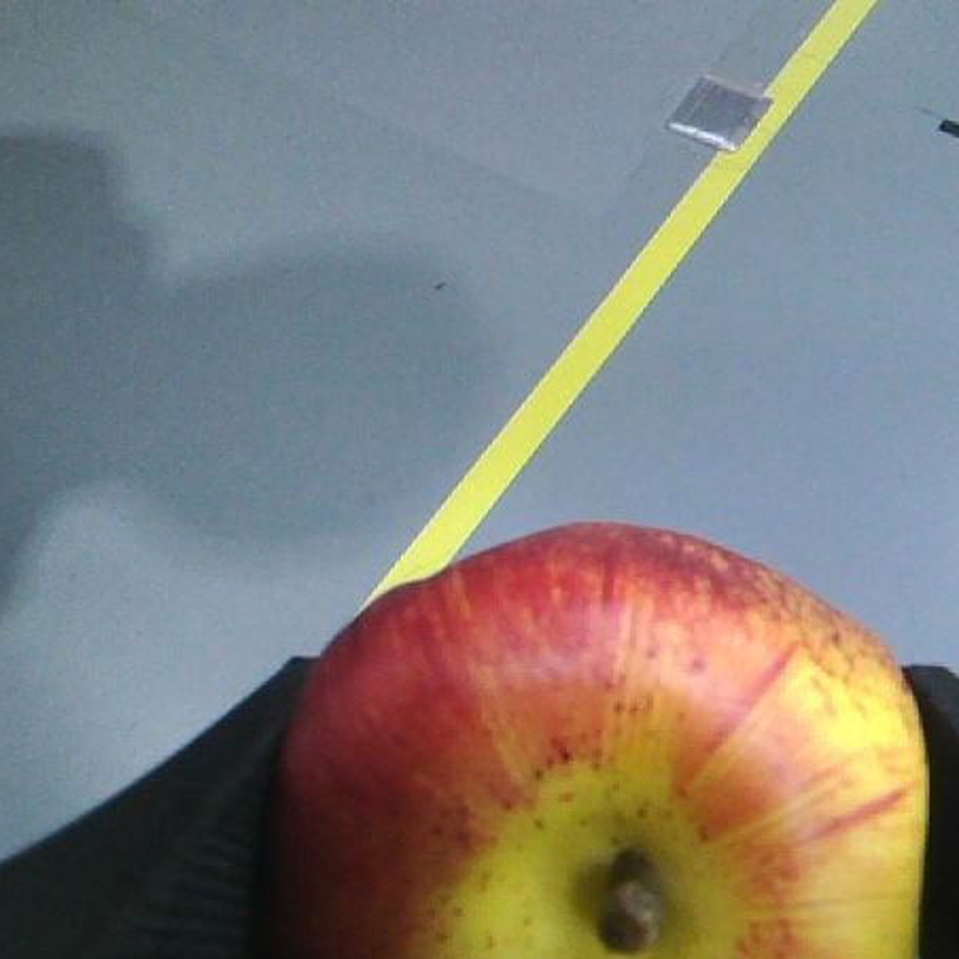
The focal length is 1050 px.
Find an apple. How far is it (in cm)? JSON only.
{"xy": [599, 775], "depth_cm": 9.3}
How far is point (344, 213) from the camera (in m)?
1.505
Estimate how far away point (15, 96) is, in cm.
168.1
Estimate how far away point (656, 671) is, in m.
0.095
